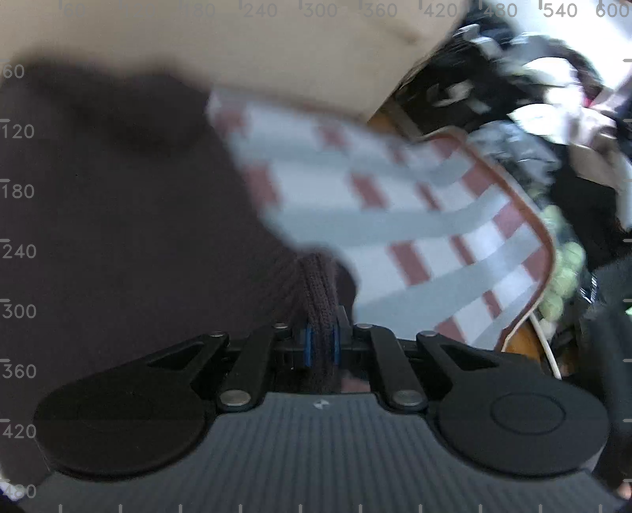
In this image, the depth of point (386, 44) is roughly 17.7 inches.
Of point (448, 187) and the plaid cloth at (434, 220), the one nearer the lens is the plaid cloth at (434, 220).
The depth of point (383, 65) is 19.6 inches.
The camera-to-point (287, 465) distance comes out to 1.7 inches.
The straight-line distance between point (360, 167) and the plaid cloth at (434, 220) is 6.5 inches.
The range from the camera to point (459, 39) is 19.7 inches.
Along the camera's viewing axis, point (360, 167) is 17.7 inches out.
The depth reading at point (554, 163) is 19.3 inches.
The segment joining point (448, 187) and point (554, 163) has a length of 10.9 inches.
